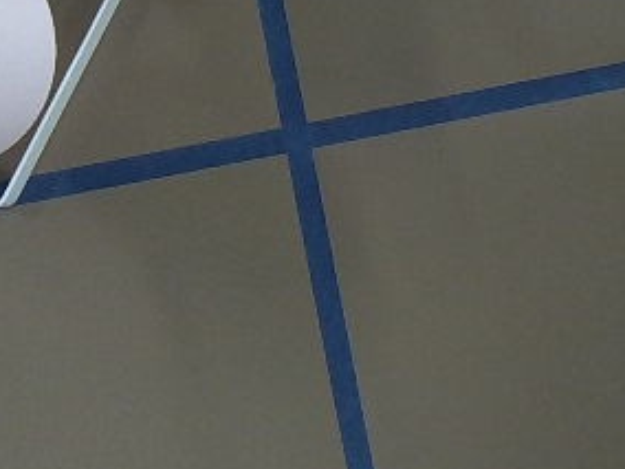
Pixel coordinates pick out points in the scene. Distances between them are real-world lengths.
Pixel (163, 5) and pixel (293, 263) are 11 centimeters apart.
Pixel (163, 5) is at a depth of 39 centimeters.
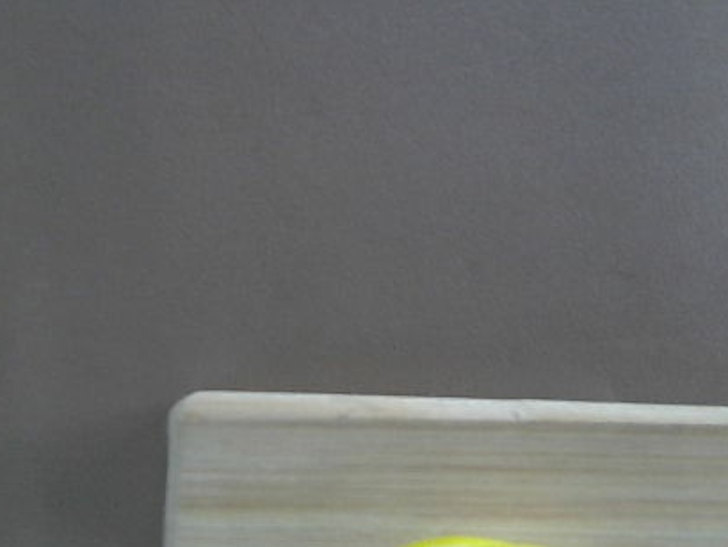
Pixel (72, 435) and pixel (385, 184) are 8 centimeters apart.
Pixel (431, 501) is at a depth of 15 centimeters.
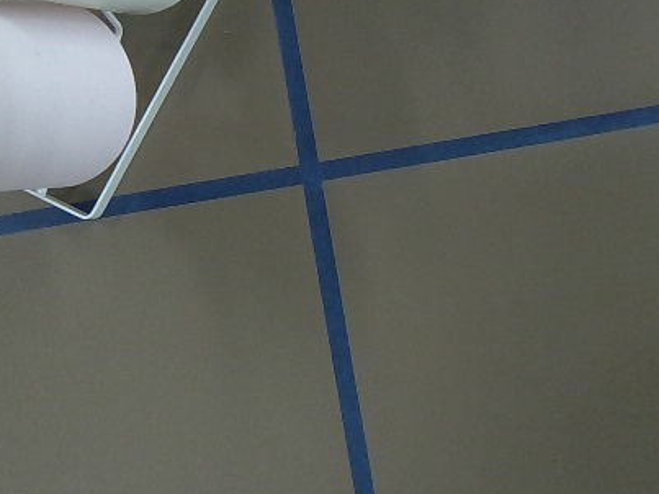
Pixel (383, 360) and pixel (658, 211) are 16 centimeters apart.
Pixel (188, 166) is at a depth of 39 centimeters.
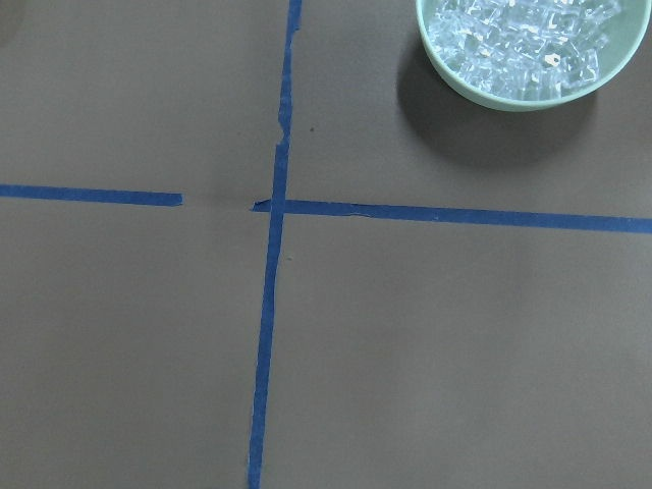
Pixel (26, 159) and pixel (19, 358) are 15 centimeters apart.
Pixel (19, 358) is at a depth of 35 centimeters.
